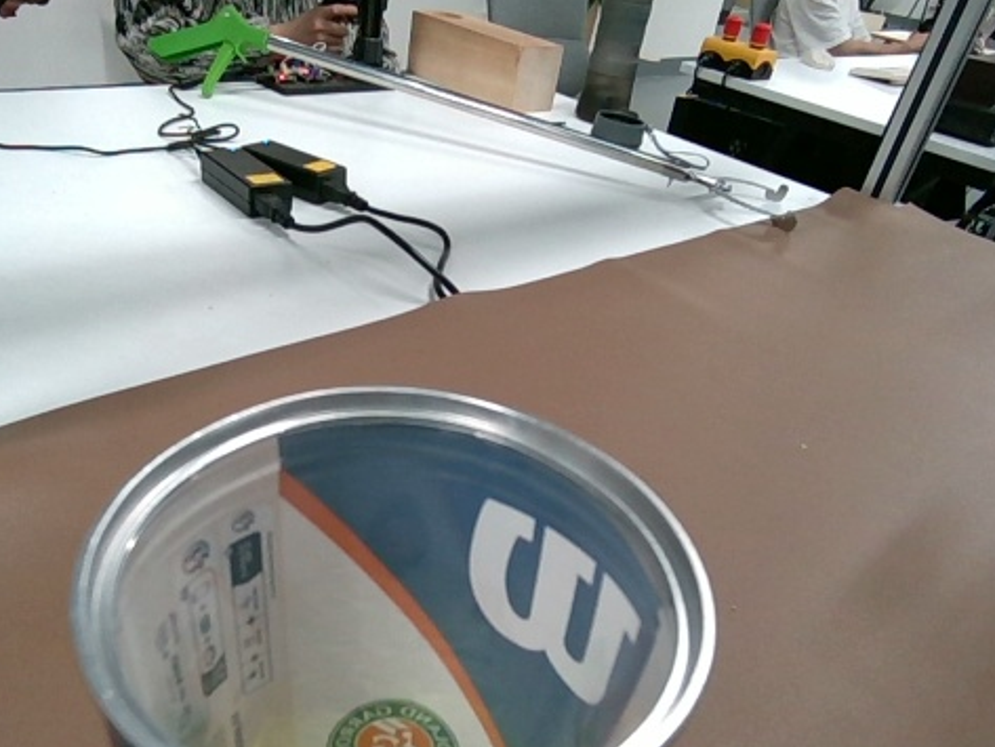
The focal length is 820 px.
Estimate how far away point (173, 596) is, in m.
0.129
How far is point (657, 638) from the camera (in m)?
0.119
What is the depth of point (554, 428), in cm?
14.1
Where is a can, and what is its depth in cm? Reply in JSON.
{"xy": [392, 632], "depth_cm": 16.1}
